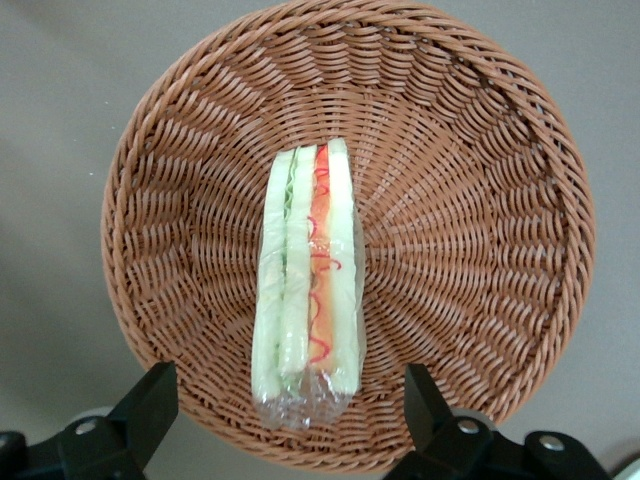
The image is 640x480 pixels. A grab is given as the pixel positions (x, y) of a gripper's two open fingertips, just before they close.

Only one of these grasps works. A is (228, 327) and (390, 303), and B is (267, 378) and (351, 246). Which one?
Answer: A

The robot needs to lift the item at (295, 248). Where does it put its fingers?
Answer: [[243, 298], [376, 309]]

